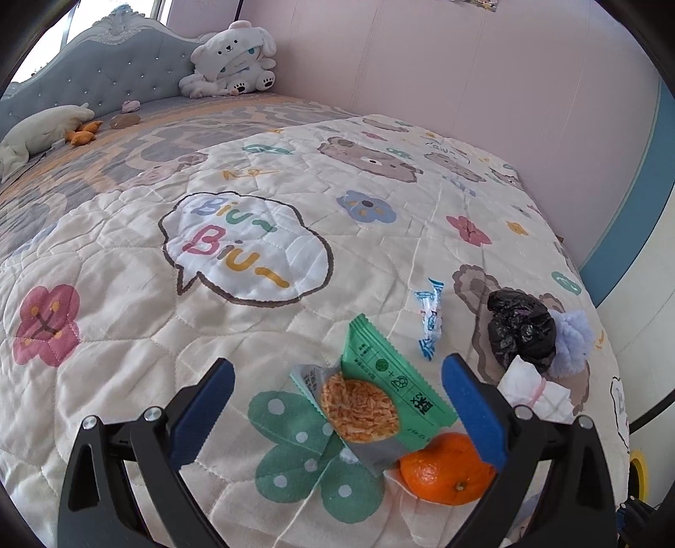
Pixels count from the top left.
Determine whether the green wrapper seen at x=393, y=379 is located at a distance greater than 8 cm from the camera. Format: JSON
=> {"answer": true}
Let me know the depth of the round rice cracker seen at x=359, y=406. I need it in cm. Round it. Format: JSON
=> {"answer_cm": 11}
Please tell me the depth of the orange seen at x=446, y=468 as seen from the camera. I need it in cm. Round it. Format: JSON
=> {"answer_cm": 10}
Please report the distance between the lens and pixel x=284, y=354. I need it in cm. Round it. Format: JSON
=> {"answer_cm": 16}
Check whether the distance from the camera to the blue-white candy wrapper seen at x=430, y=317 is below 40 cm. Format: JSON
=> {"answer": true}
